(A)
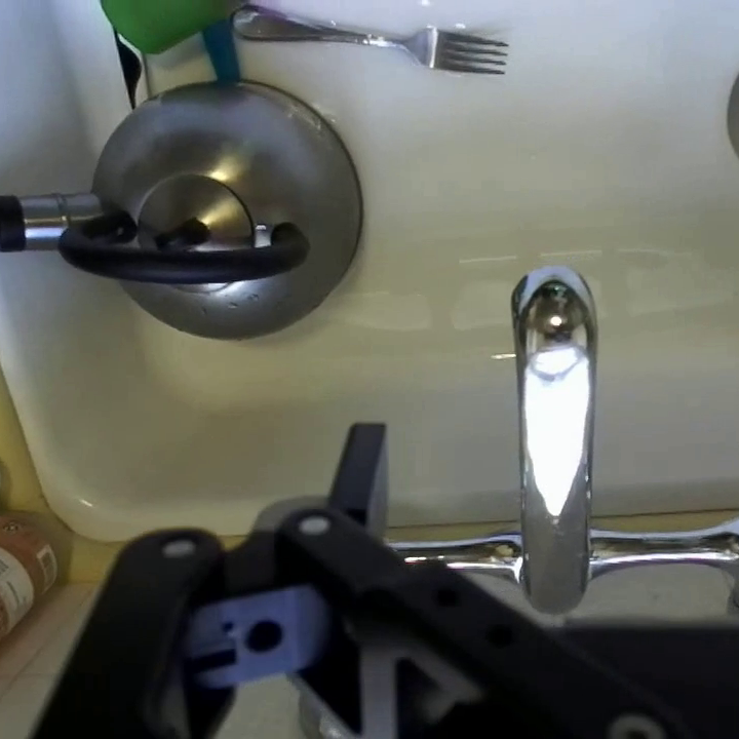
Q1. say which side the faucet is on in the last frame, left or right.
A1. right

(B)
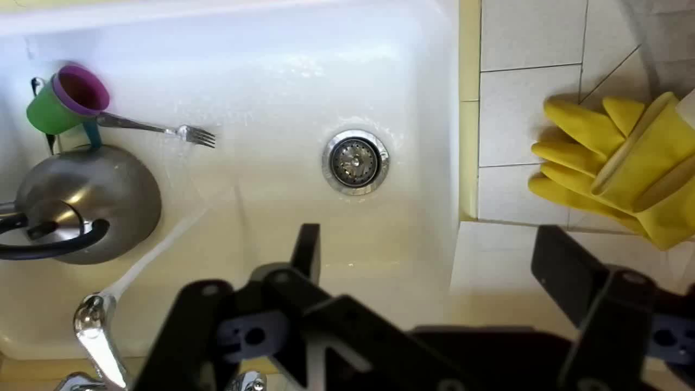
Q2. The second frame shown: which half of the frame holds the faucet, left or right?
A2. left

